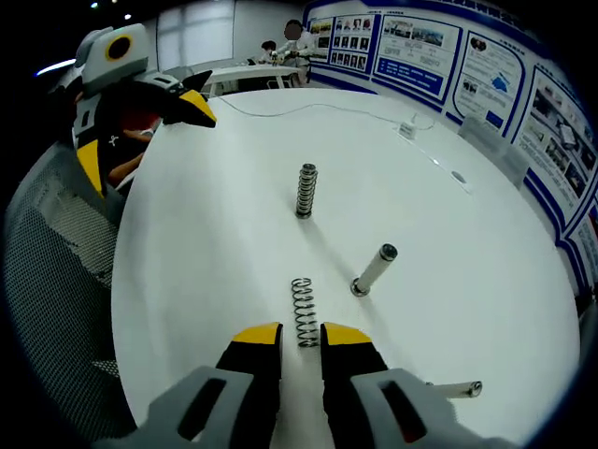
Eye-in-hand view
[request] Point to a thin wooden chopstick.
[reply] I can't tell, because I don't see any thin wooden chopstick.
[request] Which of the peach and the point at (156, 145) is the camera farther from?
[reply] I don't see a peach.
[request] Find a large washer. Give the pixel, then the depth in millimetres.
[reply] The camera can't see the large washer from here.
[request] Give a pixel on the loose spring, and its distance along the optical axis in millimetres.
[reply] (301, 312), 139 millimeters
